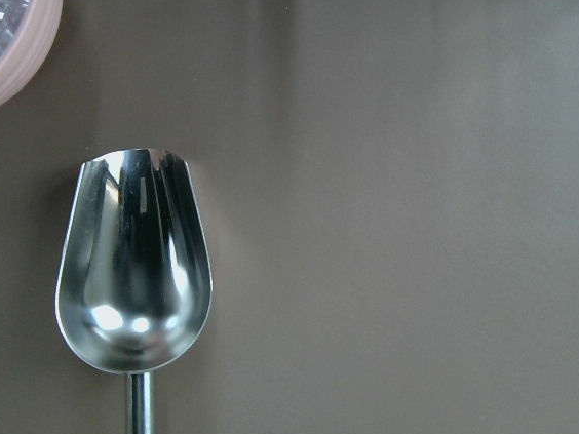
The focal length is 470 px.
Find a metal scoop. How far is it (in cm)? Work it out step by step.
Location: (134, 262)
Endpoints: (56, 286), (207, 316)
Apparent size = sqrt((207 - 56)**2 + (316 - 286)**2) = 154 px
Real size ~ 9.7 cm
Distance = focal length * real size / apparent size = 470 * 9.7 / 154 = 29.6 cm
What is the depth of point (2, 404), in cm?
33.3
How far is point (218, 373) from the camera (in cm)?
34.2
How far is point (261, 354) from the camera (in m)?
0.34
